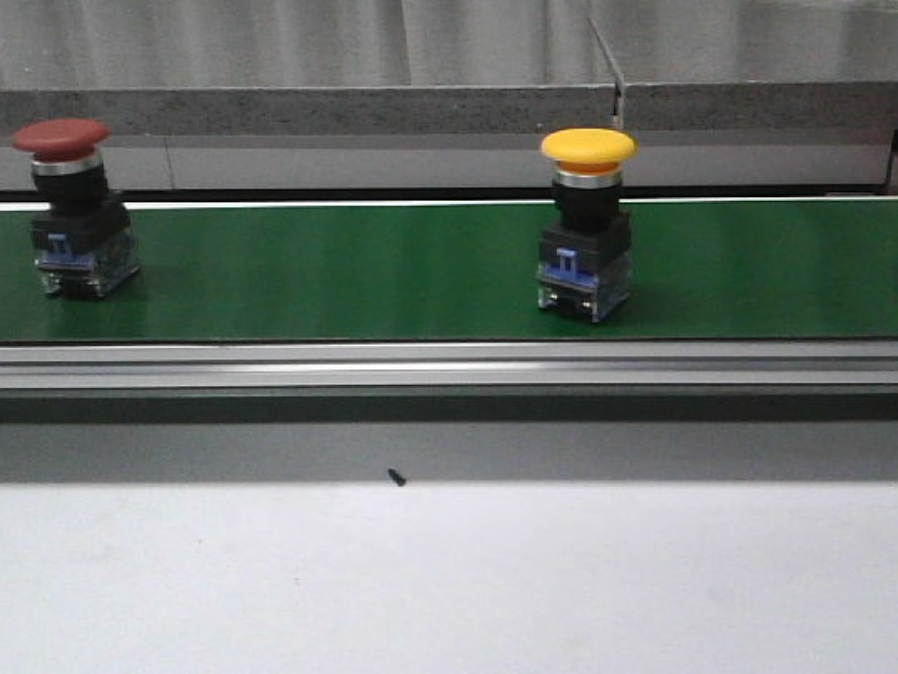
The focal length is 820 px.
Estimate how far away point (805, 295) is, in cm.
36.5
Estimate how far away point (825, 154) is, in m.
0.674
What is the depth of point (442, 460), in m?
0.374
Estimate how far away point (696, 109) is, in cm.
63.9
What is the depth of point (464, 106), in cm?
64.7
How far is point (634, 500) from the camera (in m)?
0.348
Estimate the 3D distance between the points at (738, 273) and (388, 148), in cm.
37.4
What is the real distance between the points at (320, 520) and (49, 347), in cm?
13.6
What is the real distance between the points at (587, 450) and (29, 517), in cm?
24.0
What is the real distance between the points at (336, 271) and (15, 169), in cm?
45.4
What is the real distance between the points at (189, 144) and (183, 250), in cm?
29.5
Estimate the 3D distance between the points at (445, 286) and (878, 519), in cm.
20.7
